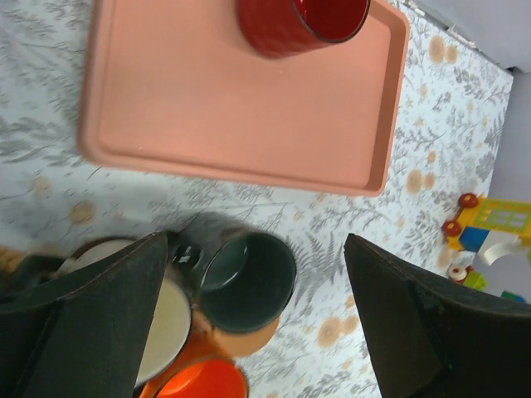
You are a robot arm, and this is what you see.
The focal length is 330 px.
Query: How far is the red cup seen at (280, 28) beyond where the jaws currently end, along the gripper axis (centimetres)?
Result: ~19.7 centimetres.
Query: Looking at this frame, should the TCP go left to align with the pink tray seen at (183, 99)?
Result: Yes.
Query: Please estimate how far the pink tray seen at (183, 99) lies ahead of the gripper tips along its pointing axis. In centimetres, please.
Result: ~17.9 centimetres.
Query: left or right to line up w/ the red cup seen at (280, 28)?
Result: Right.
